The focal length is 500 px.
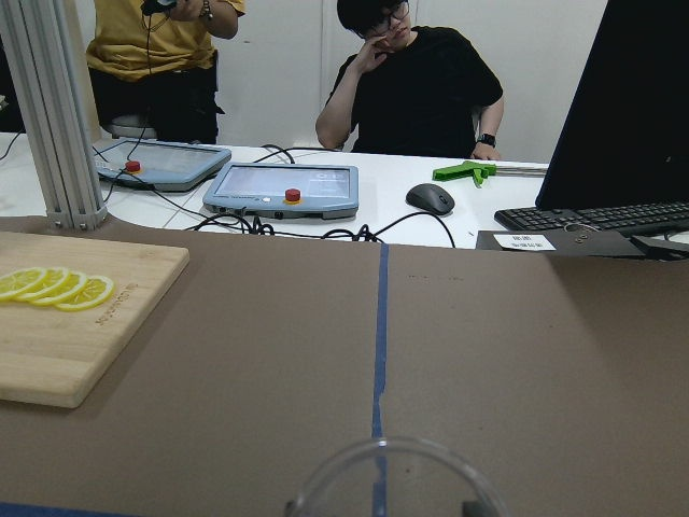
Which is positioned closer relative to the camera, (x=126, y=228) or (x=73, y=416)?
(x=73, y=416)

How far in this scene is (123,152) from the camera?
1140 millimetres

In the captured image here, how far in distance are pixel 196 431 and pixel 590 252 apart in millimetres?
594

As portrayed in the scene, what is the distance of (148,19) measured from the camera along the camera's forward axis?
4.923 feet

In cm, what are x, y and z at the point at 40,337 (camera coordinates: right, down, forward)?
(-26.9, 7.1, 43.7)

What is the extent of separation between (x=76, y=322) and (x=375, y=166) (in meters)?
0.864

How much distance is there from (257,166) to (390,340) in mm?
720

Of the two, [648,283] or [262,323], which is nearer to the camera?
[262,323]

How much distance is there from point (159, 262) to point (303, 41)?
6.613 ft

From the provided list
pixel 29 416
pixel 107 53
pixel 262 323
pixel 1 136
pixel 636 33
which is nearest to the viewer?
pixel 29 416

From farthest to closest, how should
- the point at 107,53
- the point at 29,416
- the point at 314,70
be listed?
the point at 314,70 > the point at 107,53 > the point at 29,416

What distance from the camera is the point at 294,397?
1.349 ft

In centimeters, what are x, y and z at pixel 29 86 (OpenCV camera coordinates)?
(-35.4, -19.0, 55.5)

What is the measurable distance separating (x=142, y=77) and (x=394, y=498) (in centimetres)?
157.4

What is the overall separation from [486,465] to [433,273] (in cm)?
26.6

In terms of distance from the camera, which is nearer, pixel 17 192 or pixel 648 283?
pixel 648 283

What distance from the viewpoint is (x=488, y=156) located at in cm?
164.3

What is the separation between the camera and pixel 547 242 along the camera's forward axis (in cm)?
74.6

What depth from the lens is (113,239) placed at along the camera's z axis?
2.021 feet

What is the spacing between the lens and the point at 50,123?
0.574m

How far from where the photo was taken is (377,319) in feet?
1.673

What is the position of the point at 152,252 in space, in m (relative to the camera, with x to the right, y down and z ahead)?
(-0.223, -0.005, 0.574)

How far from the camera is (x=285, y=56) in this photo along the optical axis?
2.340 meters
